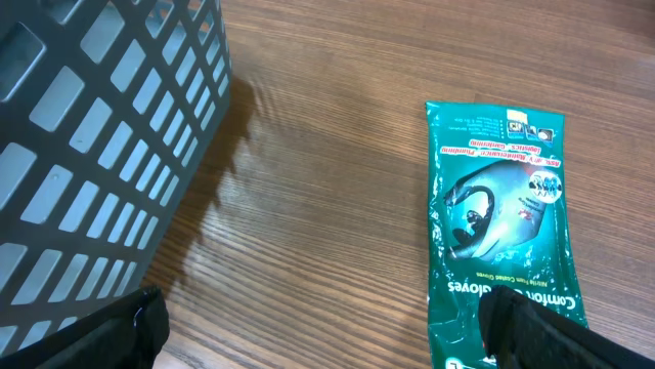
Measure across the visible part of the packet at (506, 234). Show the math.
Actual span ≈ 12.4 cm
Opposite edges: (430, 235), (567, 234)
Span in the image = √((567 - 430)² + (235 - 234)²) = 137 px
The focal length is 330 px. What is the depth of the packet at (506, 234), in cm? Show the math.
Depth = focal length × actual span / span in the image = 330 × 12.4 / 137 = 29.9 cm
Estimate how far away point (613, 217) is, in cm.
31.9
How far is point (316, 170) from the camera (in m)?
0.333
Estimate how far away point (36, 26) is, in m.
0.119
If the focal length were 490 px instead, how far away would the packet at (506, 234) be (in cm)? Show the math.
Depth = focal length × actual span / span in the image = 490 × 12.4 / 137 = 44.4 cm
